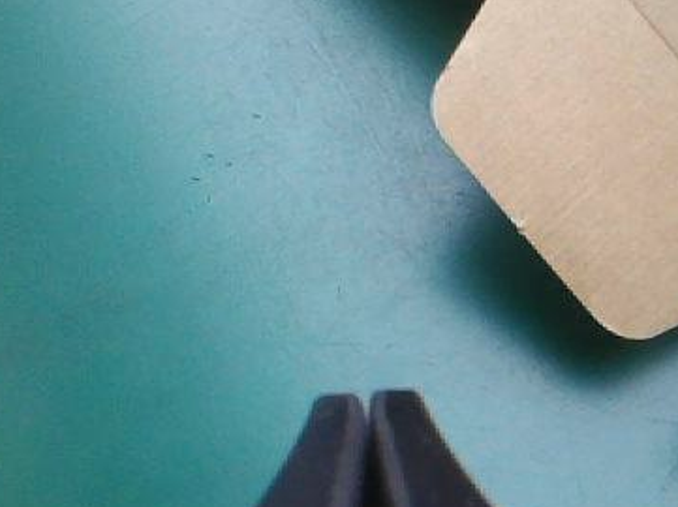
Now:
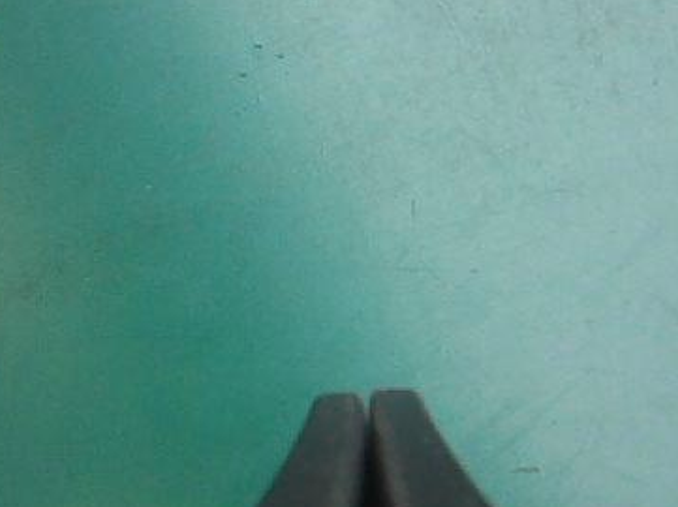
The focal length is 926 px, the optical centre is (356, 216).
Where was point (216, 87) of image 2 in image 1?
[172, 187]
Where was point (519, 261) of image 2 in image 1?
[426, 339]
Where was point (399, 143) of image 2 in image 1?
[327, 239]
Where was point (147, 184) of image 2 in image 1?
[107, 269]
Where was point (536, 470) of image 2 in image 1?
out of view
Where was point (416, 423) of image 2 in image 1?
on the gripper
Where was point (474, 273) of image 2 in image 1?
[388, 348]
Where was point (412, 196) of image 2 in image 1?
[337, 282]
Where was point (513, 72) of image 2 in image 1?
[423, 183]
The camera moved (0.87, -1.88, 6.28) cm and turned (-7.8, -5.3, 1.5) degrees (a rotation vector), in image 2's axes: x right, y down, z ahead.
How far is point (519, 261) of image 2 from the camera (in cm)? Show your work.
In image 1: (426, 339)
Lens distortion: small
Corrected for the turn = (426, 339) rotated by (7.8, 5.3, -1.5) degrees = (514, 210)
Parallax in y = 210 - 261 = -51 px
Pixels from centre = 210 - 216 = -6 px
Depth = (focal length * move down - pixels from centre * move ahead) / parallax = (926 * (-1.88) - (-6) * 6.28) / (-51) = (-1740.88 - (-37.68)) / (-51) = -1703.2 / (-51) = 33.4 cm
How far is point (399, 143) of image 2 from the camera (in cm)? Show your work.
In image 1: (327, 239)
Lens distortion: small
Corrected for the turn = (327, 239) rotated by (7.8, 5.3, -1.5) degrees = (412, 112)
Parallax in y = 112 - 143 = -31 px
Pixels from centre = 112 - 216 = -104 px
Depth = (focal length * move down - pixels from centre * move ahead) / parallax = (926 * (-1.88) - (-104) * 6.28) / (-31) = (-1740.88 - (-653.12)) / (-31) = -1087.76 / (-31) = 35.1 cm
